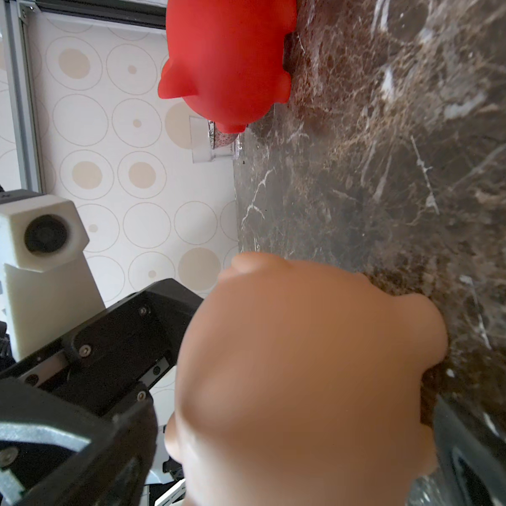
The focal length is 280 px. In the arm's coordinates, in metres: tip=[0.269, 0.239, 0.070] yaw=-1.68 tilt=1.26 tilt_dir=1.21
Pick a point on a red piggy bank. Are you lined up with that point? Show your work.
Red piggy bank: at (228, 62)
Going straight down, the gripper lands at: (444, 376)
Error right in the image ≈ -0.176 m
Error up in the image ≈ 0.158 m
Image right, in the arm's axes = (cos(yaw), sin(yaw)) = (cos(-1.68), sin(-1.68)) = (-0.109, -0.994)
Image up, in the arm's axes = (-sin(yaw), cos(yaw)) = (0.994, -0.109)
Move = error right · image right + error up · image up = -0.176 · (-0.109, -0.994) + 0.158 · (0.994, -0.109) = (0.176, 0.158) m
New position = tip + move = (0.269, 0.239) + (0.176, 0.158) = (0.445, 0.397) m
Length of the move = √(0.176² + 0.158²) = 0.237 m
Lined up (within 0.02 m)? 0.237 ≥ 0.02, so no
